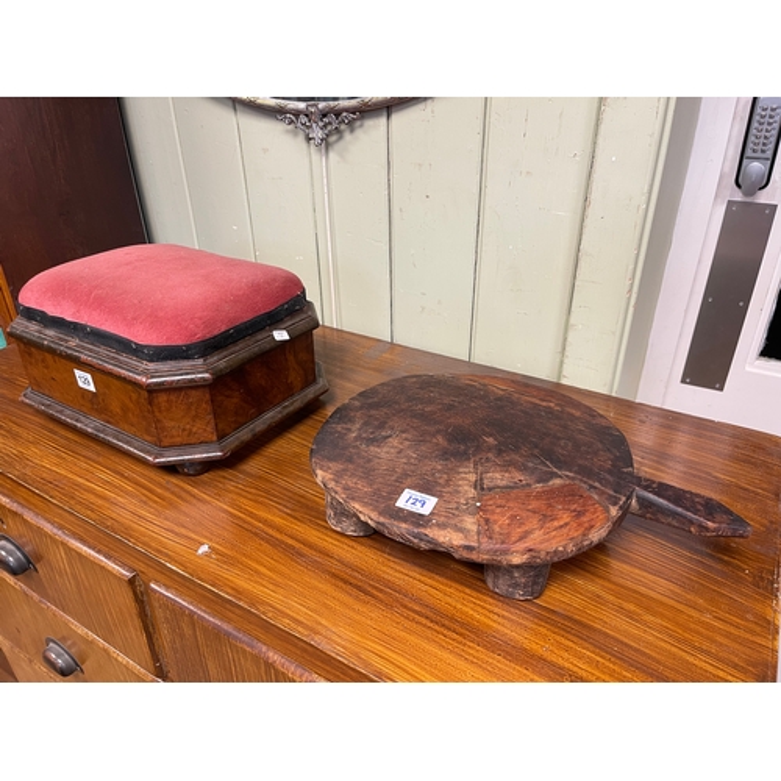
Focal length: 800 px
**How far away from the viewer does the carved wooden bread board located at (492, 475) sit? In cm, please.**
74.6 cm

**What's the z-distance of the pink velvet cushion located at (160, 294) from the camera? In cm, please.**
84.8 cm

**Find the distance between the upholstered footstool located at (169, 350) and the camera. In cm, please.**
81.3 cm

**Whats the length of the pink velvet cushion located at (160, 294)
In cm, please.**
31.0 cm

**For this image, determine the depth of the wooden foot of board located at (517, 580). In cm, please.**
72.1 cm

